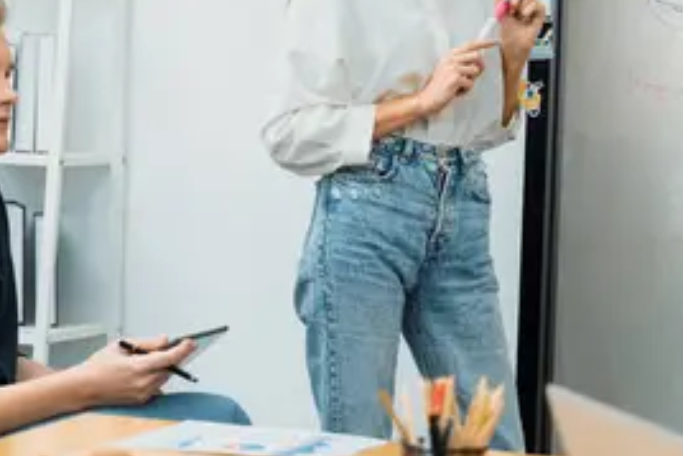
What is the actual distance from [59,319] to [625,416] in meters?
3.06

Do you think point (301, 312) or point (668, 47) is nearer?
point (301, 312)

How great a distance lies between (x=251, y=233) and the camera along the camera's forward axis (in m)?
3.92

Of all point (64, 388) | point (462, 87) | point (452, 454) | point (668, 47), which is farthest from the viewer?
point (668, 47)

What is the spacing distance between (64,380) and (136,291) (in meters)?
1.73

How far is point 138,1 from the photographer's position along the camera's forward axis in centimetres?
398

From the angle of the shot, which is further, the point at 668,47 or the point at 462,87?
the point at 668,47

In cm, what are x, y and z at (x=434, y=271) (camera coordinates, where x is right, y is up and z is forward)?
(16, -7, 292)

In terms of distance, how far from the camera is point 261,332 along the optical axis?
3.92 m

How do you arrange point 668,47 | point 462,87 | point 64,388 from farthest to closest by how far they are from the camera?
point 668,47 > point 462,87 > point 64,388

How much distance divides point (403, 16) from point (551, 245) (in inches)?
34.8

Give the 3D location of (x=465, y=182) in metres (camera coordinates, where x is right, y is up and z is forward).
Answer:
(0.21, 0.08, 2.90)

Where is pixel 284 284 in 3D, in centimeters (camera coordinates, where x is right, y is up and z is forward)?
(-13, -13, 390)

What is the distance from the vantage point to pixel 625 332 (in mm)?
3581

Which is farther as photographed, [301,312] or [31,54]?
[31,54]

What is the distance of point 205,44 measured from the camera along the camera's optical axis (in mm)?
3932

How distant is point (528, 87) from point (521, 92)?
14.2 inches

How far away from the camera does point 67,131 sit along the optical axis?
4.04 meters

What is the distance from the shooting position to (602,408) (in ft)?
3.79

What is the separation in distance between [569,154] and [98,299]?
47.2 inches

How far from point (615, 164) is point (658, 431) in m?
2.52

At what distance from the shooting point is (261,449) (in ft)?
6.37

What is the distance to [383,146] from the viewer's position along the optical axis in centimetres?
284
